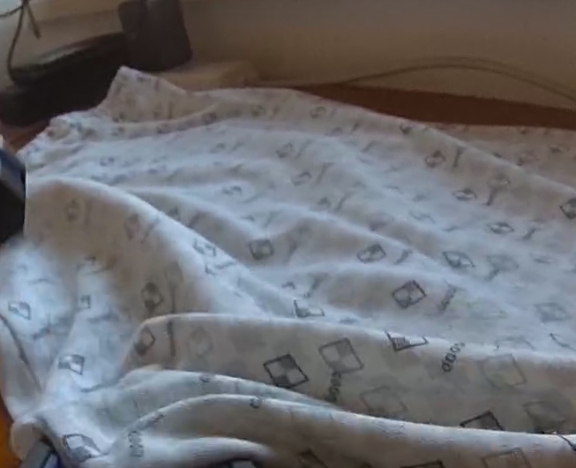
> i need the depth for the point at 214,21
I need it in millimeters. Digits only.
555
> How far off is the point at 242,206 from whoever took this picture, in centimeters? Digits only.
30.6
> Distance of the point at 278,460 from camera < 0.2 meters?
yes
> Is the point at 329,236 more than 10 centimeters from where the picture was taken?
yes
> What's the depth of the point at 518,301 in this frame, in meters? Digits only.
0.209
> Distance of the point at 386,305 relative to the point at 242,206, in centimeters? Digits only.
11.1
